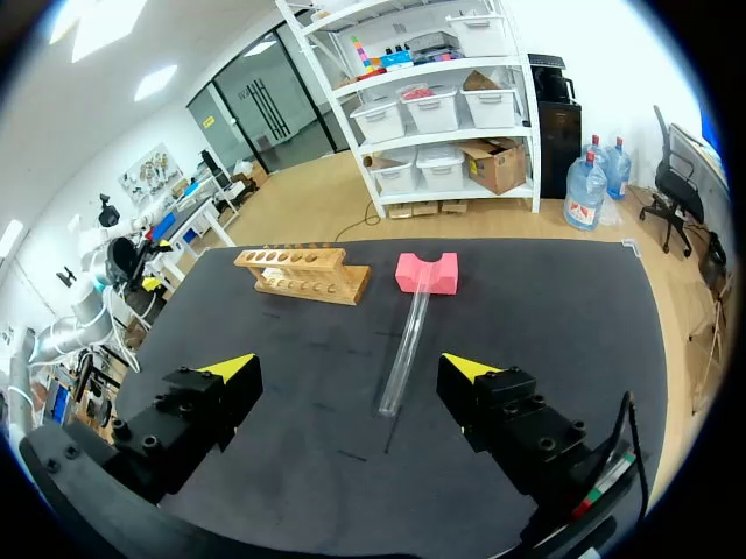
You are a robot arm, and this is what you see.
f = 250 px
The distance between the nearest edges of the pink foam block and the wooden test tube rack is 5.6 cm.
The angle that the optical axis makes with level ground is 46 deg.
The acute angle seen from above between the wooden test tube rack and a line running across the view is 16 deg.
